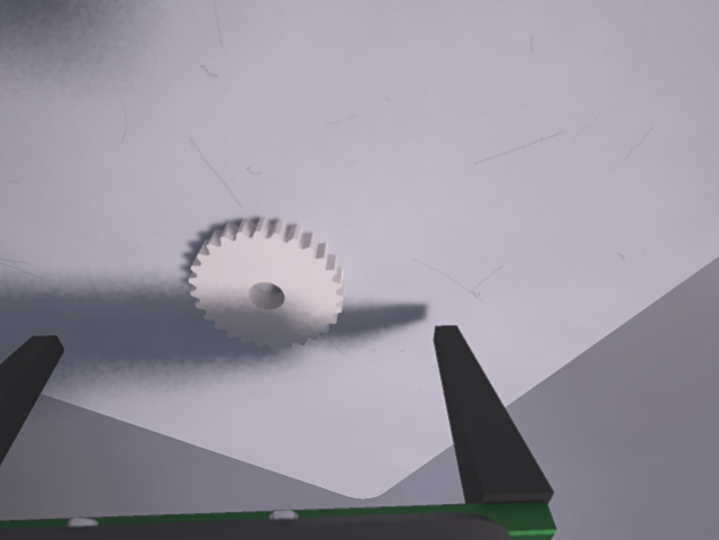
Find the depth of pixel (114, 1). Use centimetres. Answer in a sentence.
Pixel (114, 1) appears at a camera distance of 9.0 cm.

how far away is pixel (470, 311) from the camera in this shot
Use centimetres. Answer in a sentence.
Pixel (470, 311) sits 13.9 cm from the camera.

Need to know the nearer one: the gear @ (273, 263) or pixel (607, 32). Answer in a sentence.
Of the two, the gear @ (273, 263) and pixel (607, 32), the one nearest the camera is pixel (607, 32).

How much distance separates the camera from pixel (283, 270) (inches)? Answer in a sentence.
From where the picture was taken, pixel (283, 270) is about 4.8 in away.

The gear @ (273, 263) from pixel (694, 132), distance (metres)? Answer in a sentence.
From the gear @ (273, 263) to pixel (694, 132) it is 0.107 m.

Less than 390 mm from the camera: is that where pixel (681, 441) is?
yes

